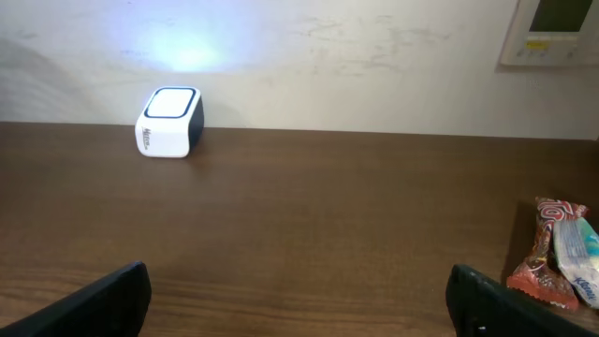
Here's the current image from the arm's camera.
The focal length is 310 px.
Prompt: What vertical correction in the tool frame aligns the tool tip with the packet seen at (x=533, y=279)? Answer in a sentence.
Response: From the hand camera's perspective, the packet seen at (x=533, y=279) is offset from the gripper centerline by 0.133 meters down.

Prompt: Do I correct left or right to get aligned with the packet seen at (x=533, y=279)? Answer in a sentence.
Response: In this image, the packet seen at (x=533, y=279) sits on the gripper's right.

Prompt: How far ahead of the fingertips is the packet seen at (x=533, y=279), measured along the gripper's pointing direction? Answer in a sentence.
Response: The approach depth from the fingertips to the packet seen at (x=533, y=279) is about 0.135 meters.

